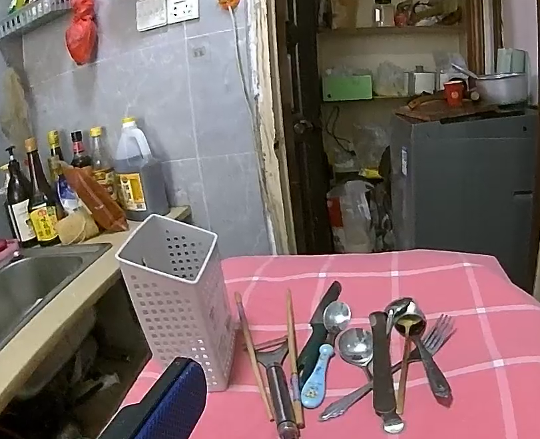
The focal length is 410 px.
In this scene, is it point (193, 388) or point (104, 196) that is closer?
point (193, 388)

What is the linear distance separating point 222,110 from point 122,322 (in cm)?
62.2

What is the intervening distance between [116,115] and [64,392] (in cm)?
70.7

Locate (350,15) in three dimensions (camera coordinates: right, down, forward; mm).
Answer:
(378, -1109, 1996)

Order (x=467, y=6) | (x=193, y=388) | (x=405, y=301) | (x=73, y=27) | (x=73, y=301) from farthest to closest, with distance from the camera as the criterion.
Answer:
(x=467, y=6) > (x=73, y=27) > (x=73, y=301) > (x=405, y=301) > (x=193, y=388)

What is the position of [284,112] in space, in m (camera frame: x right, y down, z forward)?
(0.029, -0.266, 0.999)

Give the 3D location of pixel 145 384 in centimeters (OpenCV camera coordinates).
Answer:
(-15.4, 18.5, 43.6)

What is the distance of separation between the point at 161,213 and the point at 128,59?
0.407m

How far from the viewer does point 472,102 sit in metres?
1.255

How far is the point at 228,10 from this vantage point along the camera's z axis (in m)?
0.870

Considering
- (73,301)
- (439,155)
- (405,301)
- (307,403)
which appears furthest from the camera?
(439,155)

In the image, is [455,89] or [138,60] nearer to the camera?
[138,60]

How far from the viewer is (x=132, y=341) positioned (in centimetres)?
109.4

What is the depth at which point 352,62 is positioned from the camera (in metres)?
2.103

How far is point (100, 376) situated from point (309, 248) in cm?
114.2

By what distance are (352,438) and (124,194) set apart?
0.842 metres

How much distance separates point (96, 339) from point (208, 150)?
637 millimetres

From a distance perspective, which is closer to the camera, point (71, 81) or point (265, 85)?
point (265, 85)

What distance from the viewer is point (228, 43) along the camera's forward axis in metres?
0.898

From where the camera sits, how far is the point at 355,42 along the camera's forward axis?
2064 millimetres

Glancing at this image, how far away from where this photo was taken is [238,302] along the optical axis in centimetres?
56.1

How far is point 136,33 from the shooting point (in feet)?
3.065

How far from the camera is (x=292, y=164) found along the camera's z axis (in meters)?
1.081
